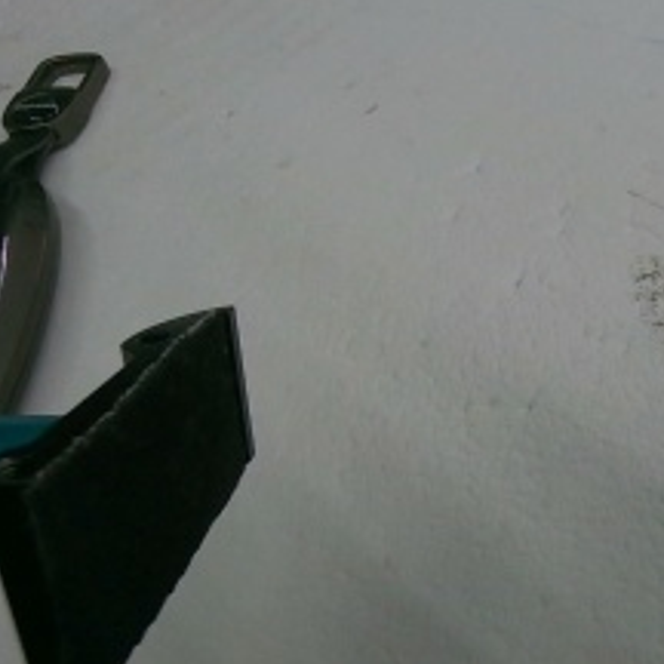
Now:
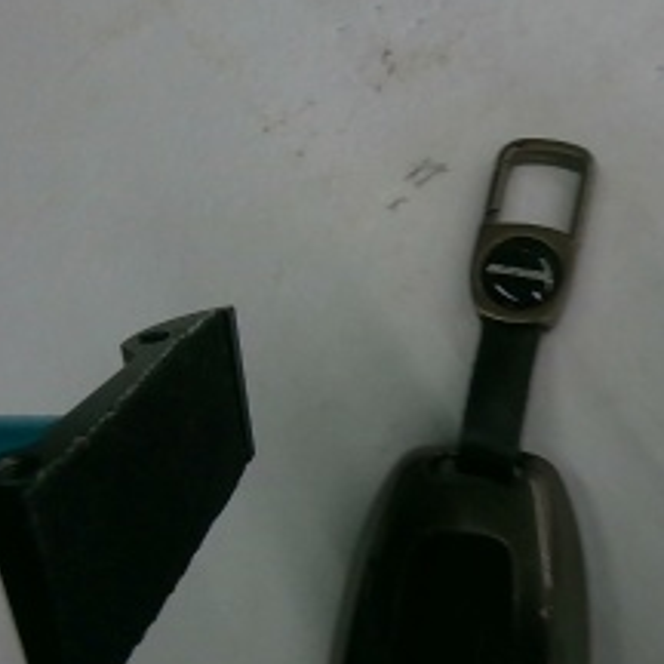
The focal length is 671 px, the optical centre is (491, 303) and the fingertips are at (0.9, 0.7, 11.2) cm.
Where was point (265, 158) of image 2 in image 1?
out of view
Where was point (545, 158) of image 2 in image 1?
[73, 62]
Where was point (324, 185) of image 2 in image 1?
out of view
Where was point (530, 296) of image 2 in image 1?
[44, 117]
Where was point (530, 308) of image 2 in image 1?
[42, 122]
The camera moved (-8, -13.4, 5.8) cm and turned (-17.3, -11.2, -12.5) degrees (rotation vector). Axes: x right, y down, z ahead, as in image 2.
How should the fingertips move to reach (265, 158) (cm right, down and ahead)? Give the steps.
Match in image 1: out of view, so can't triangulate
Depth ≈ 15.5 cm
Right of the camera = (x − centre x) × depth ÷ focal length = (265 − 491) × 15.5 ÷ 671 = -5.2 cm
Down from the camera = (y − centre y) × depth ÷ focal length = (158 − 303) × 15.5 ÷ 671 = -3.3 cm
Offset = (right, down, depth) − fingertips = (-5.2, -3.3, 15.5) − (0.9, 0.7, 11.2) = (-6.1, -4.0, 4.3) cm
Would the fingertips close on that exact spot? no
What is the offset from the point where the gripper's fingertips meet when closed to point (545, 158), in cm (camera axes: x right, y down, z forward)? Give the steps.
Match in image 1: (73, 62)
Lens distortion: small
Corrected for the turn = (73, 62) rotated by (17.3, 11.2, 12.5) degrees = (266, -248)
Shift in y = -248 − 158 = -406 px
Pixels from centre = -248 − 303 = -551 px
Depth = (focal length × move down − pixels from centre × move ahead) ÷ shift = (671 × (-13.4) − (-551) × 5.8) ÷ (-406) = (-8991.4 − (-3195.8)) ÷ (-406) = -5795.6 ÷ (-406) = 14.3 cm
Right of the camera = (x − centre x) × depth ÷ focal length = (545 − 491) × 14.3 ÷ 671 = 1.2 cm
Down from the camera = (y − centre y) × depth ÷ focal length = (158 − 303) × 14.3 ÷ 671 = -3.1 cm
Offset = (right, down, depth) − fingertips = (1.2, -3.1, 14.3) − (0.9, 0.7, 11.2) = (0.3, -3.8, 3.1) cm
Would the fingertips close on that exact spot? no
